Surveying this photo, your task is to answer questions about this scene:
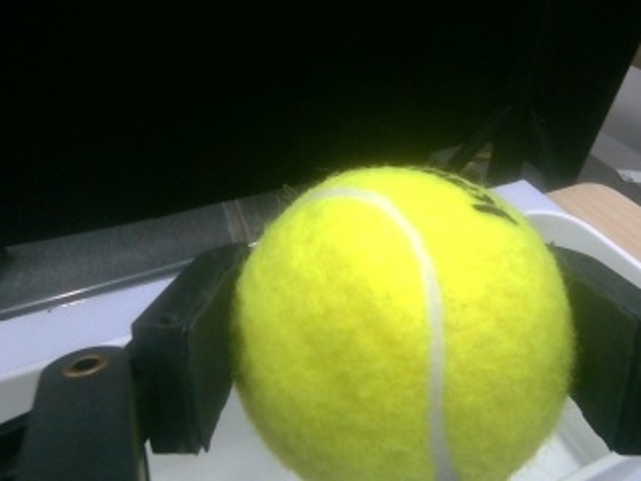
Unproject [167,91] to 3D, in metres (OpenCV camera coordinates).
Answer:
(-0.326, -0.319, 0.952)

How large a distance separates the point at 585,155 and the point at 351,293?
53.17 inches

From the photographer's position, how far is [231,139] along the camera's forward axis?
42.33 inches

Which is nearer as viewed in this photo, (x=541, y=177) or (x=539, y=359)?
(x=539, y=359)

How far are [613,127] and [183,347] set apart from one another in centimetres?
223.8

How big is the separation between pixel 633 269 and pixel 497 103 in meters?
1.203

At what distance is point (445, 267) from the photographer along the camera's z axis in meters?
0.067

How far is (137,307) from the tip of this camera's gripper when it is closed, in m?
0.220

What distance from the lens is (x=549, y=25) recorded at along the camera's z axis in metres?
1.071

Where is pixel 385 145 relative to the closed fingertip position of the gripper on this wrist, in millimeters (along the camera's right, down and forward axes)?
(169, -279, 1116)

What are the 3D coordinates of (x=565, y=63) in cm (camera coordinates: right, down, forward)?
(64.2, -46.4, 109.0)

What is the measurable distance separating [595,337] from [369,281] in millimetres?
45

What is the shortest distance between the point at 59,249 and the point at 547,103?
4.928ft

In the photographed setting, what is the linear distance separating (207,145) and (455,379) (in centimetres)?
107.3

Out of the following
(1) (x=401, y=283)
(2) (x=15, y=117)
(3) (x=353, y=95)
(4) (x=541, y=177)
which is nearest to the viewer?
(1) (x=401, y=283)

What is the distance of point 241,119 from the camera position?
1.047 meters

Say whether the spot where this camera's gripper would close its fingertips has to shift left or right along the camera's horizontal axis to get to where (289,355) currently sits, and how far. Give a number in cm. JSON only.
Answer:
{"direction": "left", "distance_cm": 2.2}

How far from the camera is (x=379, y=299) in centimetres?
6.6

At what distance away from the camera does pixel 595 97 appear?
3.513 ft

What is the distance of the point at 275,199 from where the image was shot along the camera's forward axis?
59.06 inches

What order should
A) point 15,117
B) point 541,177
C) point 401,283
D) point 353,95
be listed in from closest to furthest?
point 401,283
point 15,117
point 353,95
point 541,177

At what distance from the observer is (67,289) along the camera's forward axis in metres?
1.250

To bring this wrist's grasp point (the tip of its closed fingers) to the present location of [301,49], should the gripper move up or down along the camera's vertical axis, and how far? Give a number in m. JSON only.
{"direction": "up", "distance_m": 0.435}

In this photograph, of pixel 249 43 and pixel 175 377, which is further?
pixel 249 43

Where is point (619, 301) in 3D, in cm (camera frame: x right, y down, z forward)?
(5.2, 1.1, 7.2)

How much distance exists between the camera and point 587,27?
100.7 cm

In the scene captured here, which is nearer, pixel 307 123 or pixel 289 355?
pixel 289 355
